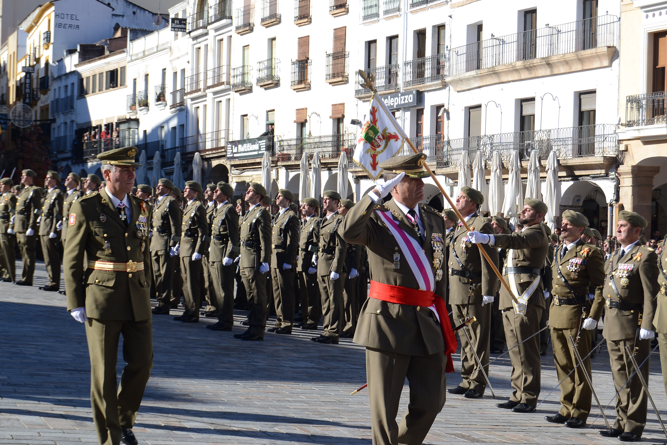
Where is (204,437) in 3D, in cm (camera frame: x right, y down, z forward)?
(-93, 155, 646)

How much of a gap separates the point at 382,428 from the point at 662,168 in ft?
78.4

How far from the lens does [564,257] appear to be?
8492 mm

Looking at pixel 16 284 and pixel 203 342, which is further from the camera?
pixel 16 284

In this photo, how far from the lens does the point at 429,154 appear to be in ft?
113

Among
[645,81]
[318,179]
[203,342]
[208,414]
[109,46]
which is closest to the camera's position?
[208,414]

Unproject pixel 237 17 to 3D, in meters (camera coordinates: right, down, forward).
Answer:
(-4.83, -10.31, 45.03)

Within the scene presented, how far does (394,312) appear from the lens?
5.73 meters

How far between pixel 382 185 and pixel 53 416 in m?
3.21

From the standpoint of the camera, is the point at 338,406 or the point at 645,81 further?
the point at 645,81

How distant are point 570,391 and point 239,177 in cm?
3647

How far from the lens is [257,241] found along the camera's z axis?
1266 centimetres

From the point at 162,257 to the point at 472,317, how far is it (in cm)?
840

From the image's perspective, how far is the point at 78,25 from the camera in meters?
62.7

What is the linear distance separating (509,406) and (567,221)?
1.89 m

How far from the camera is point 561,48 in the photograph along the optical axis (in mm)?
28531

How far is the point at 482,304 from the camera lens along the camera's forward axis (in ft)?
31.4

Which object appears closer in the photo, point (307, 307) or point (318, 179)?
point (307, 307)

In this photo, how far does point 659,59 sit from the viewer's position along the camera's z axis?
25844mm

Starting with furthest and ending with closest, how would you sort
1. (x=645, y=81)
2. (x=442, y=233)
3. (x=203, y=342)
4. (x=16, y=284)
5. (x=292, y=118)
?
(x=292, y=118) → (x=645, y=81) → (x=16, y=284) → (x=203, y=342) → (x=442, y=233)

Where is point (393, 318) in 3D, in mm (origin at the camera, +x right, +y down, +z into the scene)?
(385, 611, 5715)

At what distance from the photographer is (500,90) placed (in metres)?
31.1

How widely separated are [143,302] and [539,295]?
4.27m
